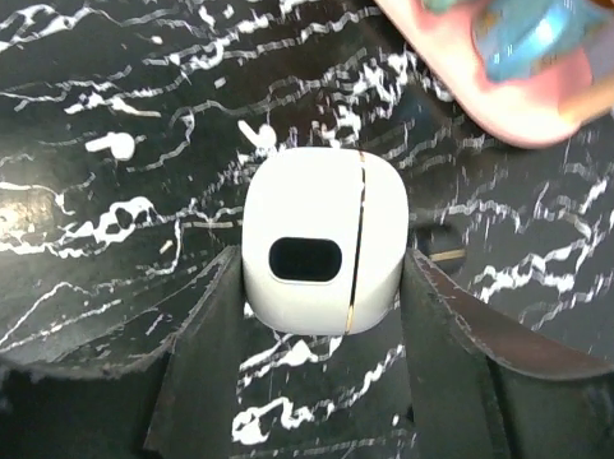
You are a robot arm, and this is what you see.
### gripper aperture needed for the white pill-shaped charging case in inches?
about 1.7 inches

### Estimate depth: the blue mug at <555, 5>. Use inches.
about 14.9 inches

